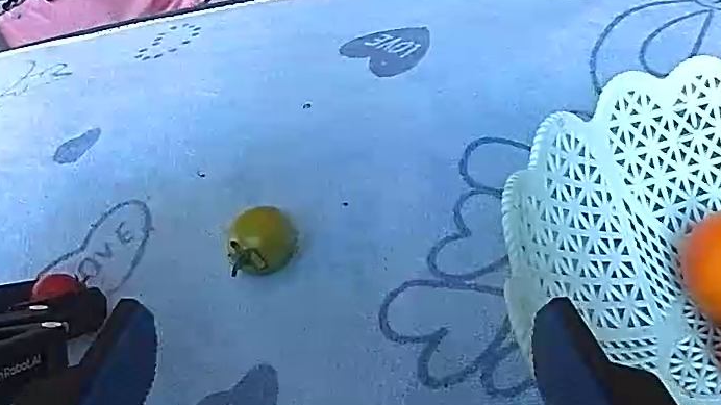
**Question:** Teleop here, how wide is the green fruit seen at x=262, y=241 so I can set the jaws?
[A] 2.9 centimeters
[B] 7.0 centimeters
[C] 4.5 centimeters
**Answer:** A

